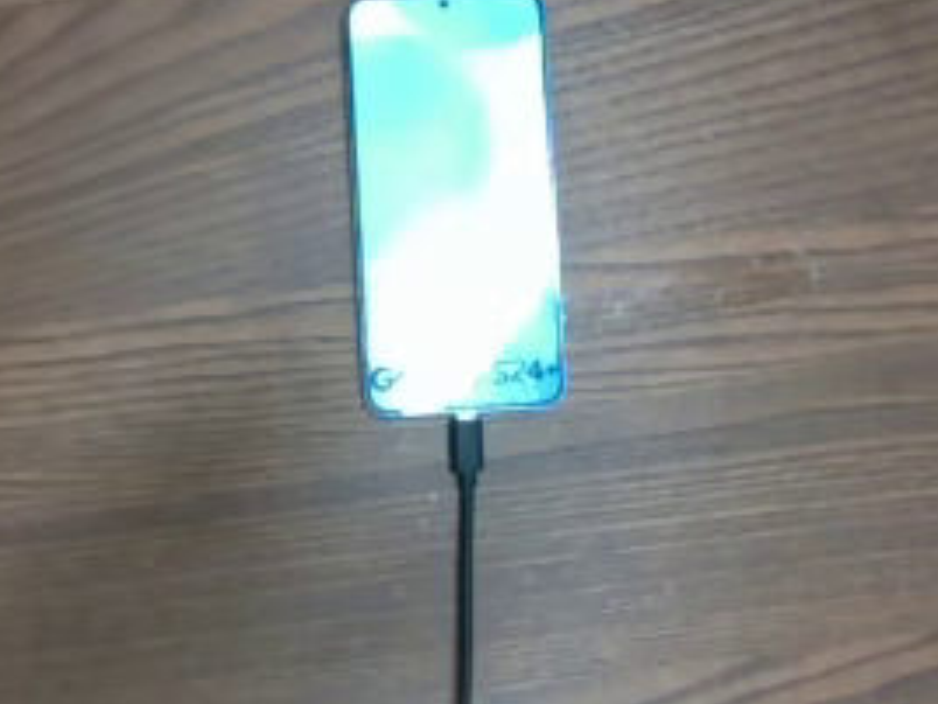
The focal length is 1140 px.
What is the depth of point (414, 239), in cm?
42.6
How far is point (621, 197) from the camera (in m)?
0.435
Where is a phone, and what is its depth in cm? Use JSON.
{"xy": [460, 204], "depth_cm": 42.6}
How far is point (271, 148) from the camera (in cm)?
43.0
